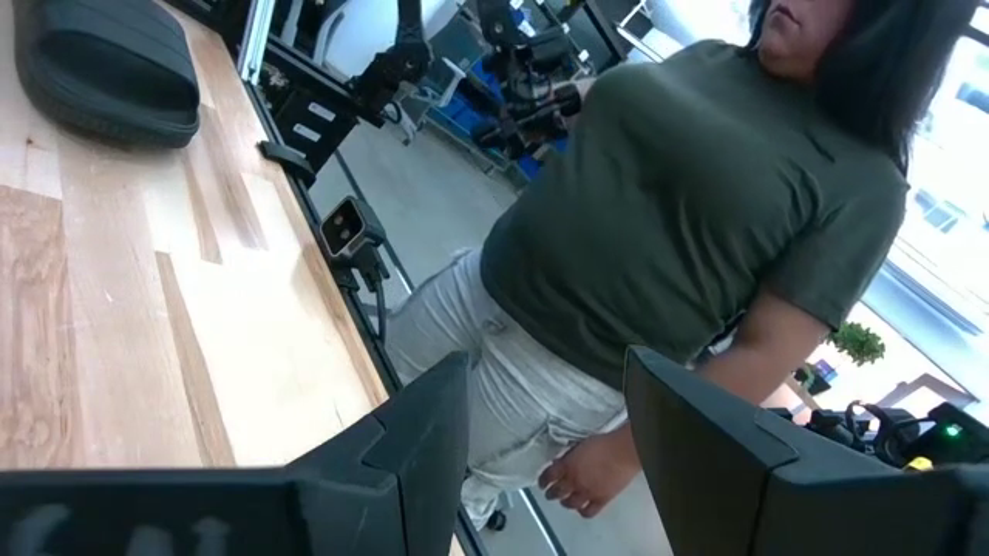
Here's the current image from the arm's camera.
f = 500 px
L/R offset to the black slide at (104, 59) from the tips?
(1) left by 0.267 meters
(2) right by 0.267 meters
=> (1)
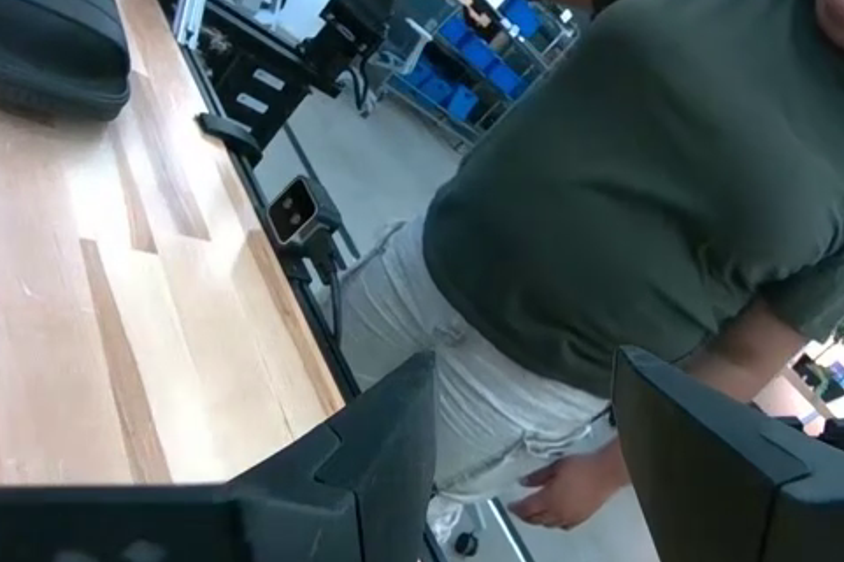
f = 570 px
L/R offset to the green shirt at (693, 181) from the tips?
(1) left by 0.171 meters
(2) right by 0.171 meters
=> (2)
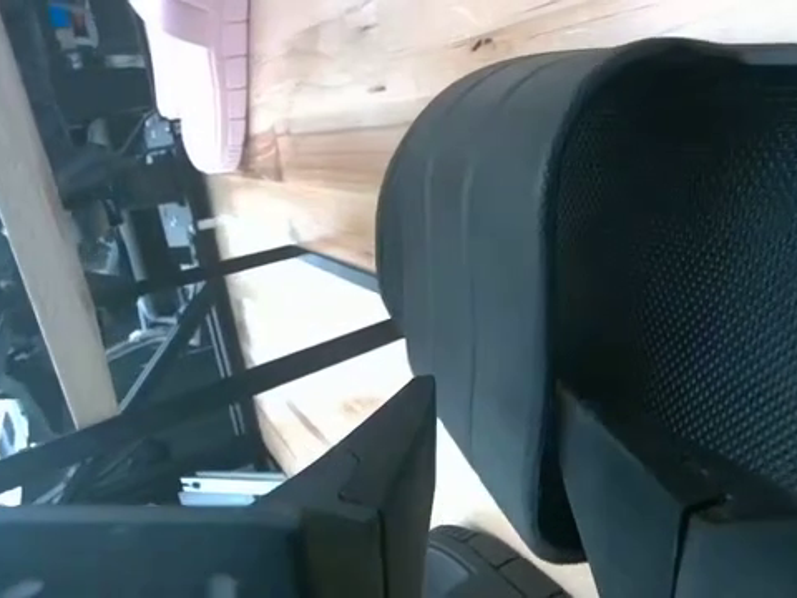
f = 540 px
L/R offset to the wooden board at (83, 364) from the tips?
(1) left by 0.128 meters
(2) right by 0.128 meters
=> (1)
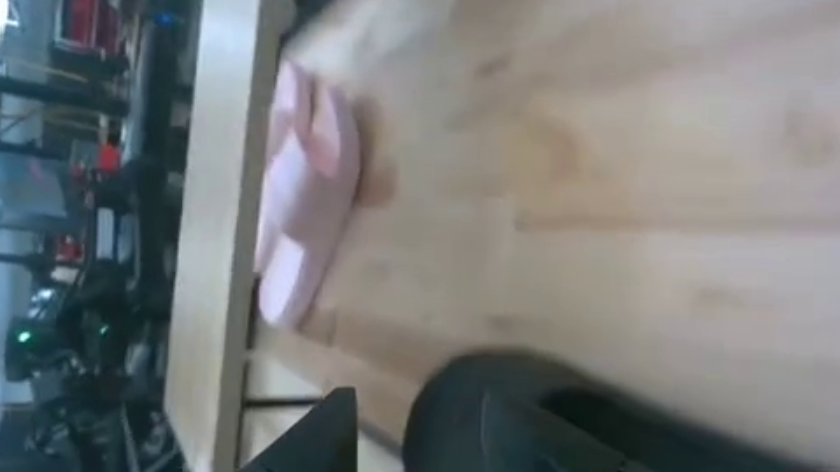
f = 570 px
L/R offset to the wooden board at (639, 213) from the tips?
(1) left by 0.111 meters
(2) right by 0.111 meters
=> (2)
